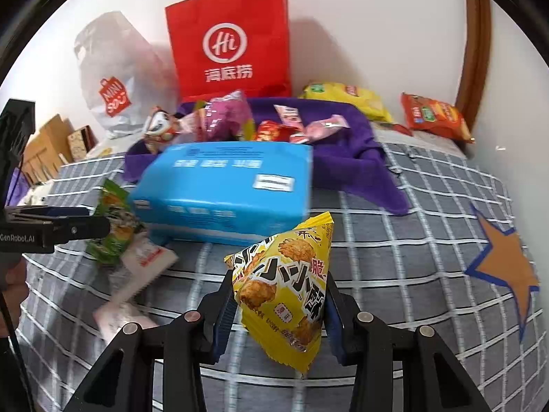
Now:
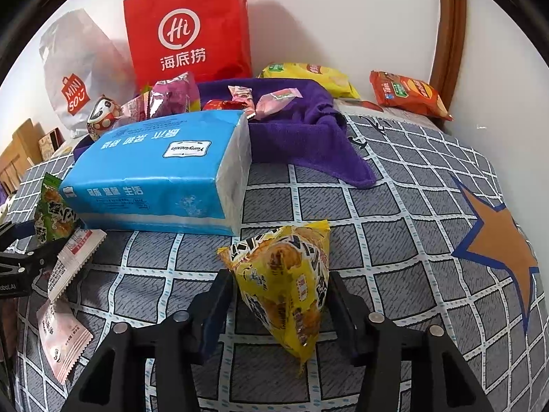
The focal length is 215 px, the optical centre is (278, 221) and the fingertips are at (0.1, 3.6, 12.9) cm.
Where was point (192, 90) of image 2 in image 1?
[246, 109]
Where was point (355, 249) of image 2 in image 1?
[393, 265]
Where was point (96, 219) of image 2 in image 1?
[165, 229]
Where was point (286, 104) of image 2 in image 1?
[334, 132]
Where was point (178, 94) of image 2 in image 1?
[234, 114]
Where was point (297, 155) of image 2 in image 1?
[346, 183]
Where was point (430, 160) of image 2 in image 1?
[452, 187]
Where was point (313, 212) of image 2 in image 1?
[361, 234]
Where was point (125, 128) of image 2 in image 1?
[195, 147]
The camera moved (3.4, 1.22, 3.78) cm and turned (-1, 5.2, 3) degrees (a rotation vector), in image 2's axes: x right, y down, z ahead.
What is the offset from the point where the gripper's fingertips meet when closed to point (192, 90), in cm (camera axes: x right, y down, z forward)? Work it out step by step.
Match in image 1: (246, 109)
Lens distortion: too large to triangulate
Depth ≈ 23.1 cm
Right of the camera ≈ -11.5 cm
Down from the camera ≈ -17.5 cm
From the fingertips = (right, down, depth) − fingertips = (-11.5, -17.5, 23.1) − (0.1, 3.6, 12.9) = (-11.6, -21.1, 10.2) cm
Is that point where the fingertips would close? no
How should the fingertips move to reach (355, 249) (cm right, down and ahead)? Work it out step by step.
Match in image 1: (393, 265)
Lens distortion: too large to triangulate
Depth ≈ 13.5 cm
Right of the camera ≈ 5.1 cm
Down from the camera ≈ 1.9 cm
From the fingertips = (right, down, depth) − fingertips = (5.1, 1.9, 13.5) − (0.1, 3.6, 12.9) = (5.0, -1.7, 0.6) cm
Is that point where the fingertips would close? maybe
